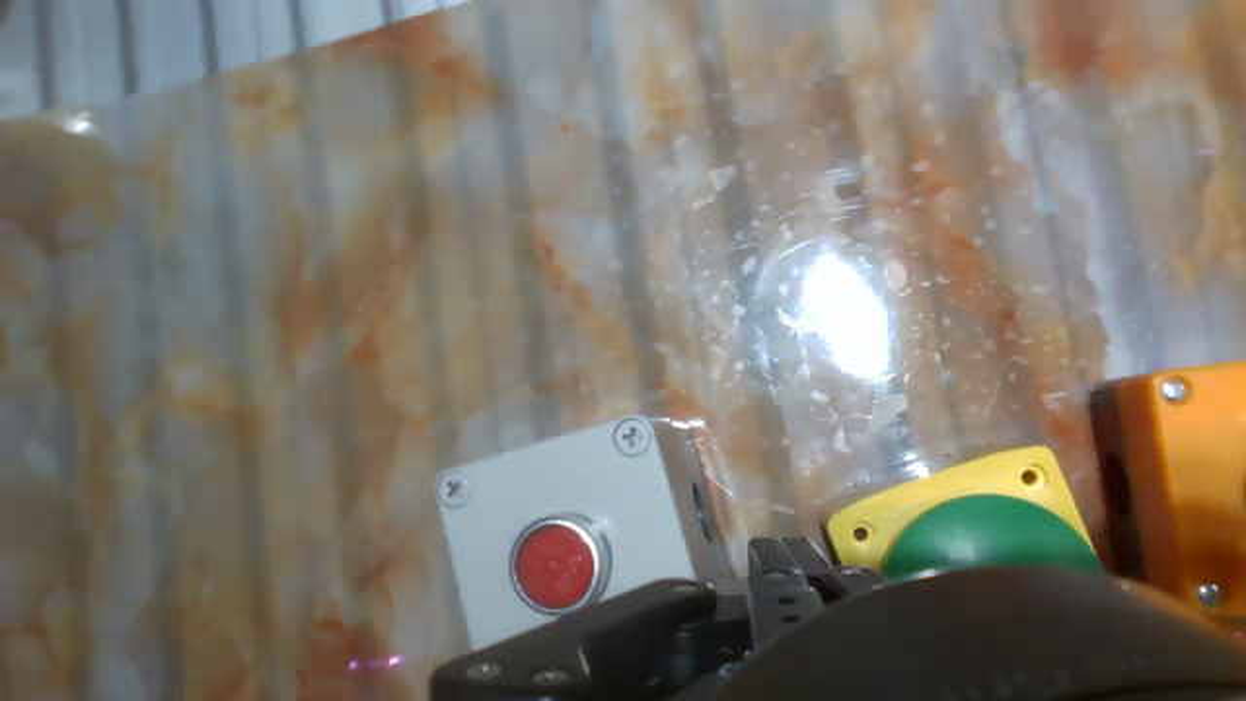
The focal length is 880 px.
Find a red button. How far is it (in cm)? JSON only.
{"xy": [555, 563], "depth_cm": 25.6}
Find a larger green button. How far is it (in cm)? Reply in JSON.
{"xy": [988, 528], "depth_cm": 24.4}
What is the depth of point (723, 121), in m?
0.358
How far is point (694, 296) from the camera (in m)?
0.354
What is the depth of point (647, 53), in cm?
36.7
